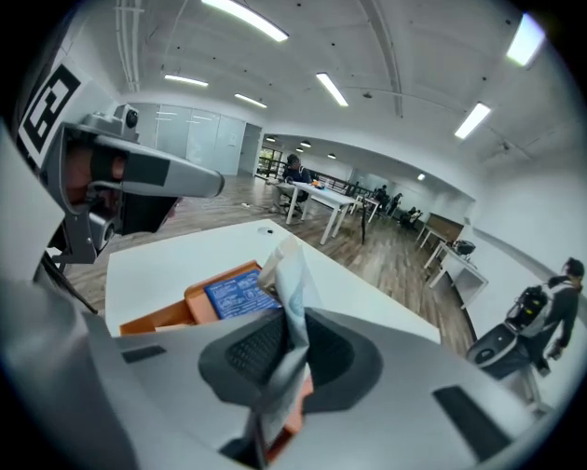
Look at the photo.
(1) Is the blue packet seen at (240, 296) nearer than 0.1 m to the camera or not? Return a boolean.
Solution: false
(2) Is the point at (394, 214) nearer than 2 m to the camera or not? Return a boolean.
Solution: false
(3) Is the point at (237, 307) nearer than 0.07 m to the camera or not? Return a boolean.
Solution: false
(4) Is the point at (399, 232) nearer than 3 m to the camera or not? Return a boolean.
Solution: false
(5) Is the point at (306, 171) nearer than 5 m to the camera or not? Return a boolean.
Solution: true
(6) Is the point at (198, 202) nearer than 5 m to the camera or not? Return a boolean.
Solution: true
